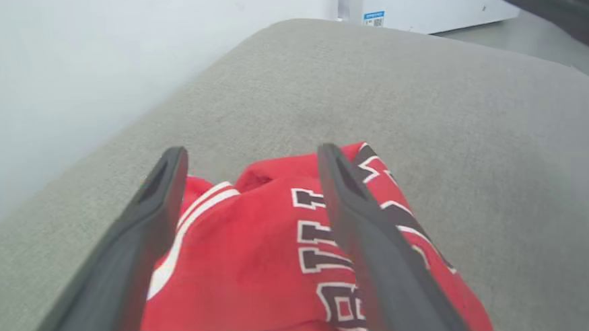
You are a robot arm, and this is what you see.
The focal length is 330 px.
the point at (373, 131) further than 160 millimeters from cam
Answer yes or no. Yes
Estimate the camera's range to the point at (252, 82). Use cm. ~44.0 centimeters
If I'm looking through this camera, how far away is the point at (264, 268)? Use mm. ~174 millimeters
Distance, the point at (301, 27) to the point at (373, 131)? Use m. ~0.305 meters
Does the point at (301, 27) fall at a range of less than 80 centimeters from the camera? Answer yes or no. Yes
